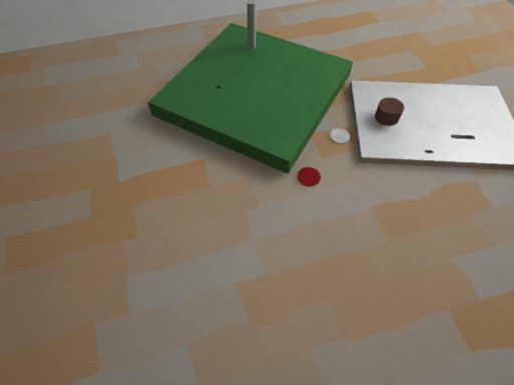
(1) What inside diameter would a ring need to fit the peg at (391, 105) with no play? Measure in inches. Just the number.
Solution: 1.0
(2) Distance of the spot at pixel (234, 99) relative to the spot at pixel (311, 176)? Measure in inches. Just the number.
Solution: 4.9
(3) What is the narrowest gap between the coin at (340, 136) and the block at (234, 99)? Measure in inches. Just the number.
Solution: 0.7
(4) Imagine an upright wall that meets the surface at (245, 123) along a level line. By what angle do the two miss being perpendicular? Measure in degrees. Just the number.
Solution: 0
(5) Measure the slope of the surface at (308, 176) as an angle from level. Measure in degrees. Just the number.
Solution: 0
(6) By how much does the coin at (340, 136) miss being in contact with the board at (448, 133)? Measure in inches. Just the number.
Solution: 0.3
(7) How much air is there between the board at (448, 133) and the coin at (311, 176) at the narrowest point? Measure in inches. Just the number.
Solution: 1.8
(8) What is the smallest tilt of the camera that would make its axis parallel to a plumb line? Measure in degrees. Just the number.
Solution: 34
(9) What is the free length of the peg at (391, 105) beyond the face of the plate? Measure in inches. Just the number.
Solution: 0.7
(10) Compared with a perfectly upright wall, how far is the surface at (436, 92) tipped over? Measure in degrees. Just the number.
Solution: 90
